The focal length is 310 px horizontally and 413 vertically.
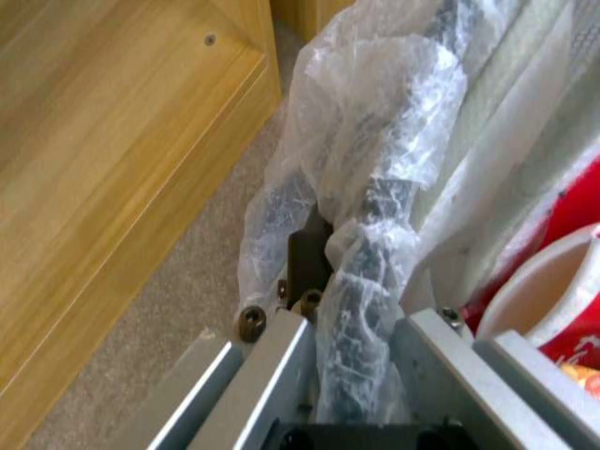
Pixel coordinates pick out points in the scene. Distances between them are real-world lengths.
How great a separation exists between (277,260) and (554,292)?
125 millimetres

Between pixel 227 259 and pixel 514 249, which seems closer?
pixel 514 249

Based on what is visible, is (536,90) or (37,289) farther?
(37,289)

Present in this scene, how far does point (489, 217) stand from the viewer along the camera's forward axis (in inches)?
5.25

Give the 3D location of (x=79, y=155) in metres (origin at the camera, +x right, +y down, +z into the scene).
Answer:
(-0.264, -0.066, 0.363)

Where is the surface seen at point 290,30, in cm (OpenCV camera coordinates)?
(-1.3, -24.7, 50.7)

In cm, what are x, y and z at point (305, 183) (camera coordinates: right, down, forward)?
(0.3, -1.6, 14.8)

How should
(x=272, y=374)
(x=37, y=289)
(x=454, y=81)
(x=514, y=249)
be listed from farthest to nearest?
(x=37, y=289) → (x=514, y=249) → (x=454, y=81) → (x=272, y=374)

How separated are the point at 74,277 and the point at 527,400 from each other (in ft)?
1.331

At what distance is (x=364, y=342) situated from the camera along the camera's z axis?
89 millimetres

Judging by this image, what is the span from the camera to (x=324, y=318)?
0.313 feet

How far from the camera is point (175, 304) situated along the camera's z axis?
408 mm

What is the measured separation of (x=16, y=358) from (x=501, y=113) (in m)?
0.449

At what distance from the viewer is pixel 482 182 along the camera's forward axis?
0.125 meters

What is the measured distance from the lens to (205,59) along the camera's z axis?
1.308ft

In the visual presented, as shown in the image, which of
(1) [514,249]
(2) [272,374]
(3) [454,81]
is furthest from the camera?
(1) [514,249]

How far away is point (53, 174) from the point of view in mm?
355

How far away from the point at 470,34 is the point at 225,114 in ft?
1.085

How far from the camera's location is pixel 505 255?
5.53 inches

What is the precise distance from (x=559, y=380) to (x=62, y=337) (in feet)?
1.415

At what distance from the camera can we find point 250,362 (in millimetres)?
79

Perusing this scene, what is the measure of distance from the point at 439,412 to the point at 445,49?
85mm

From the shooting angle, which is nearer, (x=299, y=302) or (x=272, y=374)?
(x=272, y=374)
